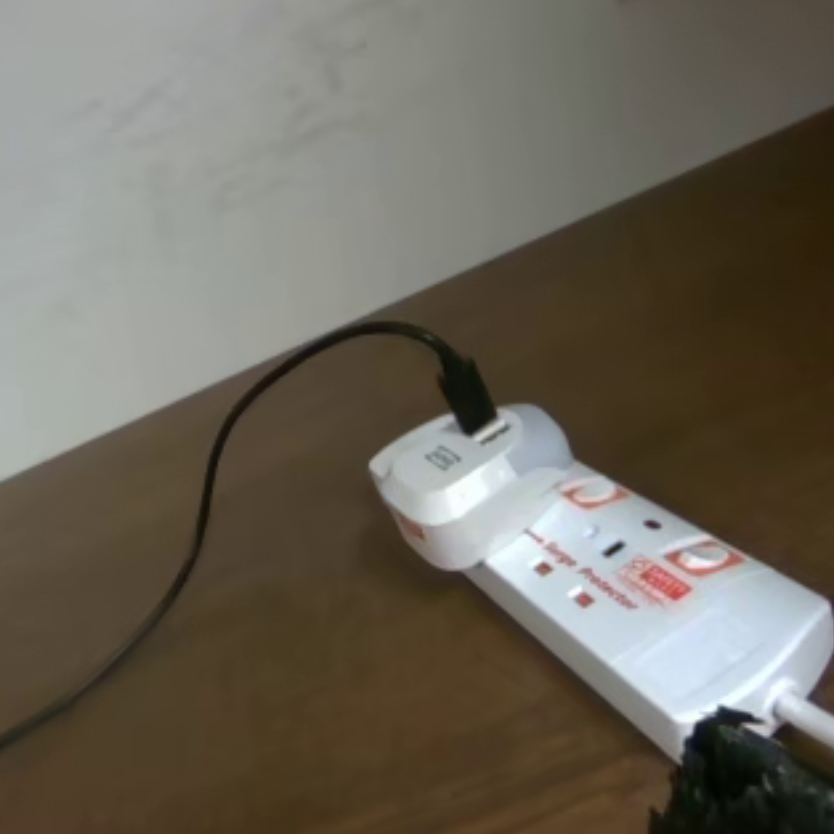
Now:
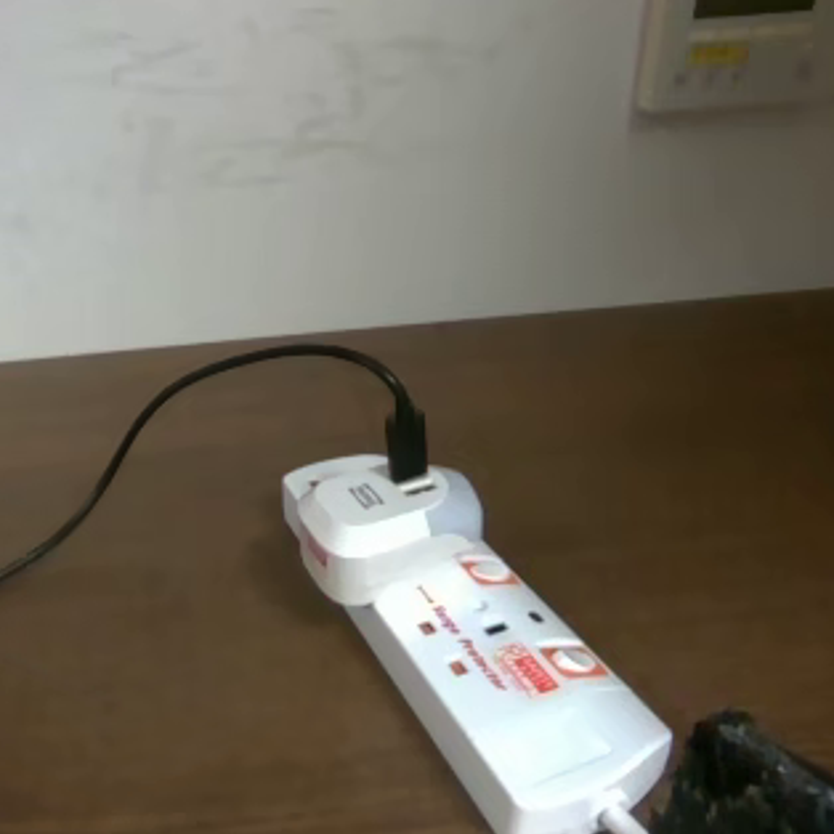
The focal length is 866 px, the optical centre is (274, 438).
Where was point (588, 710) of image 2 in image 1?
[730, 604]
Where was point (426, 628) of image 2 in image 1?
[542, 568]
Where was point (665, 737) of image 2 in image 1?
[823, 608]
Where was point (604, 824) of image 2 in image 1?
[781, 717]
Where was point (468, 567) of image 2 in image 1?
[571, 494]
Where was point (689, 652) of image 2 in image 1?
out of view
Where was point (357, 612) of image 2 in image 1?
[472, 572]
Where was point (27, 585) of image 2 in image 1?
[161, 640]
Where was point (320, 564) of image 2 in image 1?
[418, 538]
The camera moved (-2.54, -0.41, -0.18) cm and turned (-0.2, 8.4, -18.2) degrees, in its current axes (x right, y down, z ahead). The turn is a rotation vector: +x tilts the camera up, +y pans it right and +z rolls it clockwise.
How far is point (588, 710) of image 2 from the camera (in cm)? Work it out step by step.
Same point in image 1: (730, 604)
Lens distortion: small
With the camera's turn undone = (730, 604) rotated by (0.2, -8.4, 18.2) degrees = (512, 699)
Shift in x = 512 - 588 = -76 px
Pixels from centre = 512 - 274 = 238 px
Depth = (focal length * move right - pixels from centre * move ahead) / shift = (866 * (-2.54) - 238 * (-0.18)) / (-76) = (-2199.64 - (-42.84)) / (-76) = -2156.8 / (-76) = 28.4 cm
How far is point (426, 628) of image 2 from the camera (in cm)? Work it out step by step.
Same point in image 1: (542, 568)
Lens distortion: small
With the camera's turn undone = (542, 568) rotated by (0.2, -8.4, 18.2) degrees = (359, 616)
Shift in x = 359 - 426 = -67 px
Pixels from centre = 359 - 274 = 85 px
Depth = (focal length * move right - pixels from centre * move ahead) / shift = (866 * (-2.54) - 85 * (-0.18)) / (-67) = (-2199.64 - (-15.3)) / (-67) = -2184.34 / (-67) = 32.6 cm
